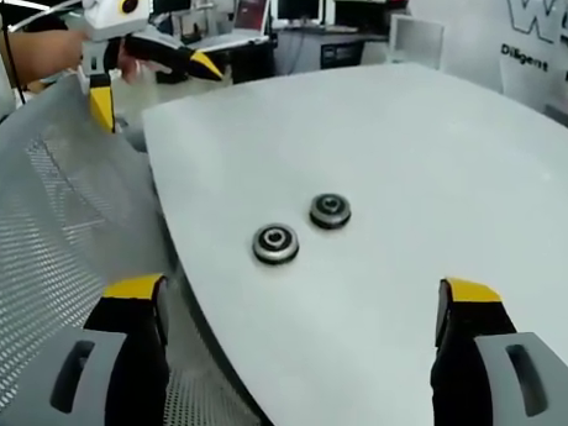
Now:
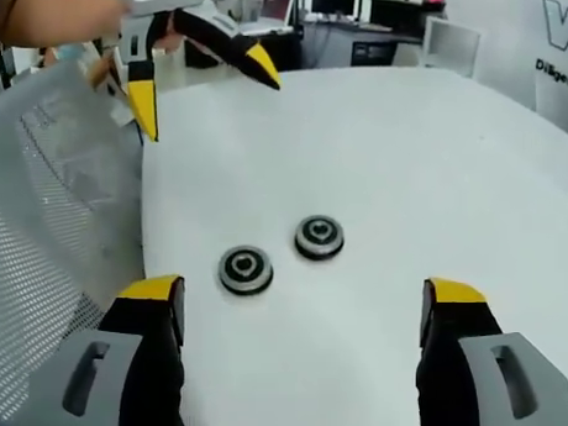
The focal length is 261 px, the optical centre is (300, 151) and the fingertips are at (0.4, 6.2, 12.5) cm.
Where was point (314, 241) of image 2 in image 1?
[327, 213]
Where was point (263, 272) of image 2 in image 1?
[292, 242]
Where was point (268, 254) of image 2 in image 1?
[293, 228]
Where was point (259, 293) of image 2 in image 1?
[290, 261]
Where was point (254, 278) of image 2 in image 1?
[285, 247]
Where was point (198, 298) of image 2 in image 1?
[235, 271]
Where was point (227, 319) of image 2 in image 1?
[266, 287]
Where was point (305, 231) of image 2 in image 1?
[319, 206]
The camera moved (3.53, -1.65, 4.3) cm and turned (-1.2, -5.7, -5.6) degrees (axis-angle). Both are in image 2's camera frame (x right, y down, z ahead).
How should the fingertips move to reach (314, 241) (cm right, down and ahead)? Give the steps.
In image 1: (327, 213)
Lens distortion: small
Corrected for the turn = (327, 213) rotated by (1.2, 5.7, 5.6) degrees = (347, 212)
Disparity in x = 347 - 314 = 33 px
Pixels from centre = 347 - 300 = 47 px
Depth = (focal length · move right - pixels from centre · move ahead) / disparity = (261 · 3.53 - 47 · 4.3) / 33 = (921.33 - 202.1) / 33 = 719.23 / 33 = 21.8 cm
Right of the camera ≈ 1.2 cm
Down from the camera ≈ 7.9 cm
Offset = (right, down, depth) - fingertips = (1.2, 7.9, 21.8) - (0.4, 6.2, 12.5) = (0.8, 1.7, 9.3) cm
Is that point where the fingertips would close? no
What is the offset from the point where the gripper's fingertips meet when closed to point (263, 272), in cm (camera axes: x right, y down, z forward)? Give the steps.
In image 1: (292, 242)
Lens distortion: small
Corrected for the turn = (292, 242) rotated by (1.2, 5.7, 5.6) degrees = (309, 236)
Disparity in x = 309 - 263 = 46 px
Pixels from centre = 309 - 300 = 9 px
Depth = (focal length · move right - pixels from centre · move ahead) / disparity = (261 · 3.53 - 9 · 4.3) / 46 = (921.33 - 38.7) / 46 = 882.63 / 46 = 19.2 cm
Right of the camera ≈ -3.0 cm
Down from the camera ≈ 9.7 cm
Offset = (right, down, depth) - fingertips = (-3.0, 9.7, 19.2) - (0.4, 6.2, 12.5) = (-3.4, 3.5, 6.7) cm
Is that point where the fingertips would close? no
